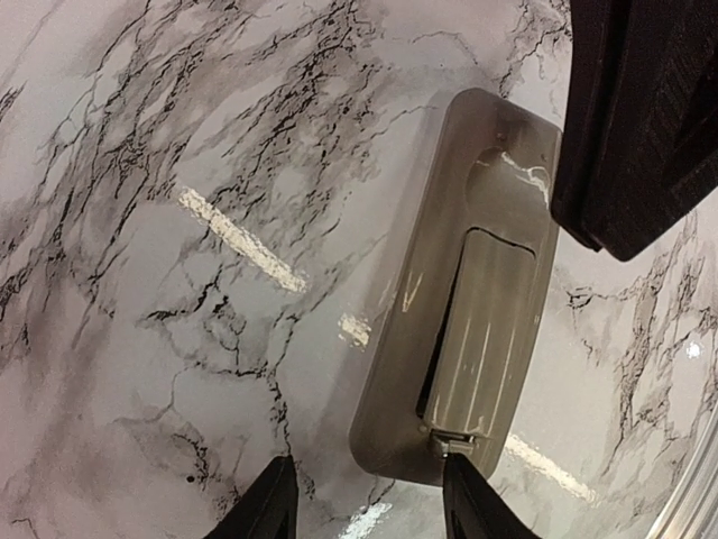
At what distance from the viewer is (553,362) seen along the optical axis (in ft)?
0.42

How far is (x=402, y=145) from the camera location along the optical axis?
0.424 ft

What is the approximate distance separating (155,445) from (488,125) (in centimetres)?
15.5

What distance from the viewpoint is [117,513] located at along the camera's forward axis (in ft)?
0.33

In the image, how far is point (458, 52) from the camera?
0.14 meters

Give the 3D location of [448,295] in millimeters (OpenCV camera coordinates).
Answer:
(23, 5, 103)

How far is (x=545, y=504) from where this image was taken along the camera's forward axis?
12.4 centimetres

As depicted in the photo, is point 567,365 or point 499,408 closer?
point 499,408

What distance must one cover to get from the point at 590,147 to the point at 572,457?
0.13 m

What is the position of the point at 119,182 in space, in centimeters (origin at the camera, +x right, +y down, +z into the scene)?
(-8.9, -3.4, 11.4)

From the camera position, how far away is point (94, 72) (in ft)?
0.38

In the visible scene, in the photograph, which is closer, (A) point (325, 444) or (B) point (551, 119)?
(A) point (325, 444)

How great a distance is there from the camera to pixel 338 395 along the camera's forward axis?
4.64 inches

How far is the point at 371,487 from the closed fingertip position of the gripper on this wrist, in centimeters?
3.0

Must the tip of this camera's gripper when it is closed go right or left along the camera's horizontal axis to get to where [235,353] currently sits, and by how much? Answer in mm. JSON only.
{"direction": "left", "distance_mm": 43}

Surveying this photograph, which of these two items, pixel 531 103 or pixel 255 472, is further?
pixel 531 103

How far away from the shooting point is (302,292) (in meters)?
0.12

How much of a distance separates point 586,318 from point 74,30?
26.2 centimetres

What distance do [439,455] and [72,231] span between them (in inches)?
5.73

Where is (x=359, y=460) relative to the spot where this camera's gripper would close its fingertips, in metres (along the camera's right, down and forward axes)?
(-0.003, 0.000, 0.009)

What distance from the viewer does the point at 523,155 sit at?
111mm

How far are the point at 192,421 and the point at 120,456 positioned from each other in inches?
1.34

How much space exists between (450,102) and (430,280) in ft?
0.21

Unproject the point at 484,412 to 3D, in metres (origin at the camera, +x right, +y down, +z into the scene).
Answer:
(0.032, 0.037, 0.096)

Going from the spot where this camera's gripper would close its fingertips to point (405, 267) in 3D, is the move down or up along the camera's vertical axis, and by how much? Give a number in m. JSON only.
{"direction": "up", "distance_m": 0.056}
